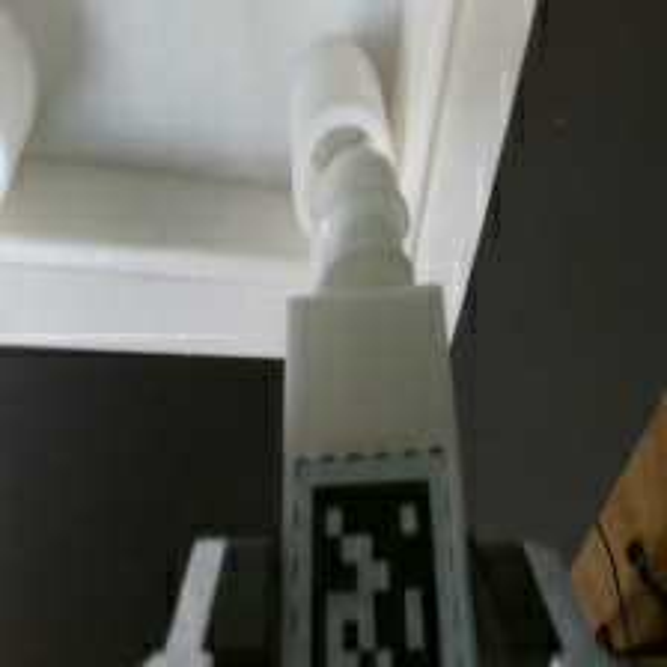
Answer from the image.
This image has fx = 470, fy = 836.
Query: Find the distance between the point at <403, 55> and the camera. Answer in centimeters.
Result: approximately 16 centimeters
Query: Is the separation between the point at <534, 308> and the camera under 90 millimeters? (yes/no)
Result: no
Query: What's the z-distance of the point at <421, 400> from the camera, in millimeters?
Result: approximately 82 millimeters
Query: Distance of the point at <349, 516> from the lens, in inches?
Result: approximately 3 inches
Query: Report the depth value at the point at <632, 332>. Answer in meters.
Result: approximately 0.23 meters
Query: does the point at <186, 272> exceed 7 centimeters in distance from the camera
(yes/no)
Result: yes
